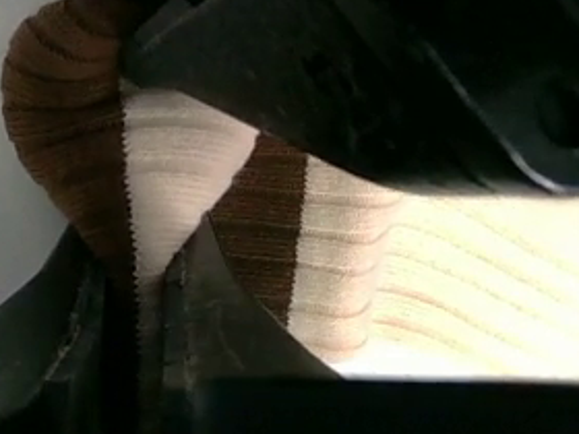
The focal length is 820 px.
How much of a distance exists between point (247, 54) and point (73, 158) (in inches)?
1.97

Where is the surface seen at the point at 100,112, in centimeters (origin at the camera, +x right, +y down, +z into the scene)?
(-2.8, -1.5, 11.8)

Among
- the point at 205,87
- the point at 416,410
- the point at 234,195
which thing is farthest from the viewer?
the point at 234,195

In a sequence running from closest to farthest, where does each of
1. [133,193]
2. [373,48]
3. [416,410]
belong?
[416,410]
[373,48]
[133,193]

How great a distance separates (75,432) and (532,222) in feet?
0.45

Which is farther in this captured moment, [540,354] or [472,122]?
[540,354]

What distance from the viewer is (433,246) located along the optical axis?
172mm

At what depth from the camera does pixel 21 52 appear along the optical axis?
4.53 inches

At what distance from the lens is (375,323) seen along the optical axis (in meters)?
0.17

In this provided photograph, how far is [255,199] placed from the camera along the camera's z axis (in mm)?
146

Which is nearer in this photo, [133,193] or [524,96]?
[524,96]

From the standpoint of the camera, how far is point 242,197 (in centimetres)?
14.5

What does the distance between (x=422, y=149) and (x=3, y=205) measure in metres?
0.10

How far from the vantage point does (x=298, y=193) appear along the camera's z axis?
148 millimetres

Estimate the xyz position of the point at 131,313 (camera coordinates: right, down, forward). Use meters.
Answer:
(-0.022, 0.013, 0.113)

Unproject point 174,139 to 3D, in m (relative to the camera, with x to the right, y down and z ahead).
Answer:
(-0.017, -0.012, 0.122)

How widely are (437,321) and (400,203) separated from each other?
0.03 meters

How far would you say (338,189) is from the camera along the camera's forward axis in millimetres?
150

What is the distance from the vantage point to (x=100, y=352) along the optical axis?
8.2 centimetres

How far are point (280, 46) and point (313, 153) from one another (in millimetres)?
14

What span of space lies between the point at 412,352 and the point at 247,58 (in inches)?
4.48

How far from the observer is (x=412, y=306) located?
6.88 inches

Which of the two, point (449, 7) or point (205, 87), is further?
point (205, 87)
